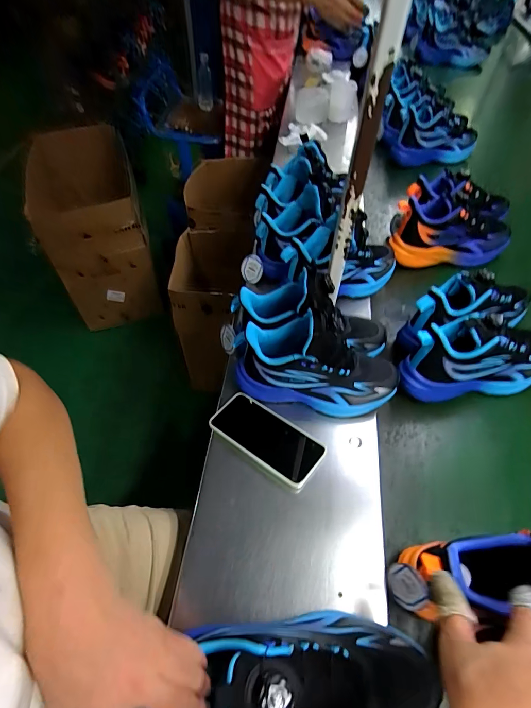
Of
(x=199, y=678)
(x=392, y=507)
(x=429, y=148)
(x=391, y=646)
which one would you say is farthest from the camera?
(x=429, y=148)

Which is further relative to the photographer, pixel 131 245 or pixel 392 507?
pixel 131 245

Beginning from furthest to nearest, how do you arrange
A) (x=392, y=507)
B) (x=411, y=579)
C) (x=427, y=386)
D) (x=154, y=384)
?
(x=154, y=384), (x=427, y=386), (x=392, y=507), (x=411, y=579)

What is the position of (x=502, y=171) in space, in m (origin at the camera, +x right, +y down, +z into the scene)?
(0.912, -0.657, 1.597)

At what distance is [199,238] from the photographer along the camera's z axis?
4.177 feet

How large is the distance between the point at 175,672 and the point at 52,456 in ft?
0.62

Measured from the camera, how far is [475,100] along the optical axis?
1660mm

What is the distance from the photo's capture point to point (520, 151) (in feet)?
5.13

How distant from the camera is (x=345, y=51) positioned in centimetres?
162.4

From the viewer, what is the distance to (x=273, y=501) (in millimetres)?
426

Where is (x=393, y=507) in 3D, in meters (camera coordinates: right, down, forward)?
(0.171, 0.215, 0.443)

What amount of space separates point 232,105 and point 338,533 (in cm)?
155.2

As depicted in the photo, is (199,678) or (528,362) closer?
(199,678)

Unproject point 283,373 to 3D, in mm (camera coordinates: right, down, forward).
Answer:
(22, 38, 481)

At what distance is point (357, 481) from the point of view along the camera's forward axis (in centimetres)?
46.2

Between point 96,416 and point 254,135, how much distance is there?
134.1 cm

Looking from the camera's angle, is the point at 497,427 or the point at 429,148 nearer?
the point at 497,427

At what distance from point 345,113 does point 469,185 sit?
61.9cm

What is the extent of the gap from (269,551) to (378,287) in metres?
0.51

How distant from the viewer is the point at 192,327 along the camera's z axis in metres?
1.14

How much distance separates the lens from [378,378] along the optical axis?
497 mm

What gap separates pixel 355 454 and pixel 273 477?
12.5 centimetres

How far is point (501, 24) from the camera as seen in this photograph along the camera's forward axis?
200.6cm
